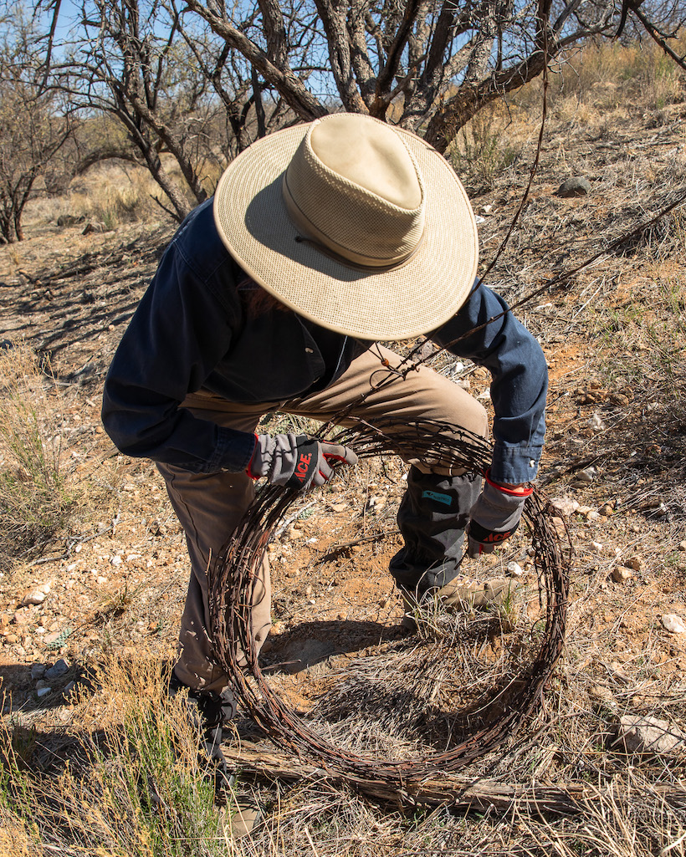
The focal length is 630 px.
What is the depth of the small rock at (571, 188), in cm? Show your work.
Edge pixels: (556, 192), (591, 187)
Real size: about 27.1 cm
Apparent size = sqrt((591 - 556)^2 + (192 - 187)^2) = 35 px
Distance = focal length * real size / apparent size = 630 * 27.1 / 35 = 487.8 cm
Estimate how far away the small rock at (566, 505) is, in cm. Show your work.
Edge pixels: (556, 497), (574, 512)
Real size: about 10.3 cm
Apparent size = sqrt((574 - 556)^2 + (512 - 497)^2) = 23 px
Distance = focal length * real size / apparent size = 630 * 10.3 / 23 = 282.1 cm
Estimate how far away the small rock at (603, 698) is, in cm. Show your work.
Edge pixels: (588, 691), (617, 704)
Real size: about 9.8 cm
Apparent size = sqrt((617 - 588)^2 + (704 - 691)^2) = 32 px
Distance = focal length * real size / apparent size = 630 * 9.8 / 32 = 192.9 cm
